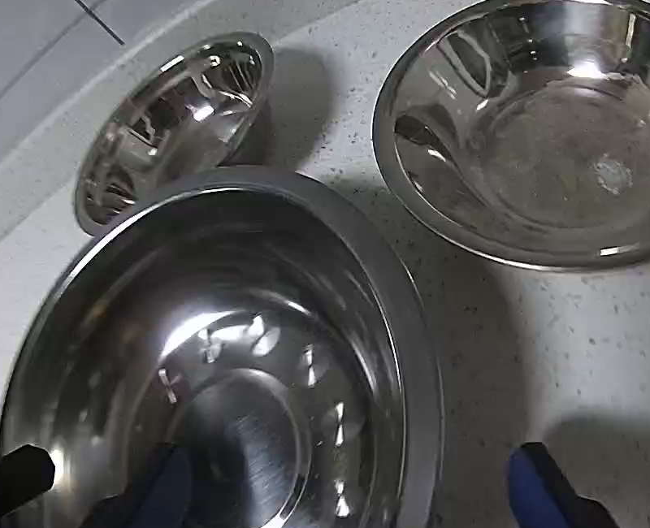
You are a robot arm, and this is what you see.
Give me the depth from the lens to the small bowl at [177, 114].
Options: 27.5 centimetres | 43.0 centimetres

27.5 centimetres

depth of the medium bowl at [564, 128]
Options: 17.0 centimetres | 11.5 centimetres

17.0 centimetres

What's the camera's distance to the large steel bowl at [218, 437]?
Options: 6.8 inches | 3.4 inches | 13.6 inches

6.8 inches

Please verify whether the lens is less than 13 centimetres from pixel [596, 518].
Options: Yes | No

Yes

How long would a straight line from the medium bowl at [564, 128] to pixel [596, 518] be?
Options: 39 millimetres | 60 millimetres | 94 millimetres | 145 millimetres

145 millimetres

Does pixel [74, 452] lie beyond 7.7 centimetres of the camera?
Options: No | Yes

Yes

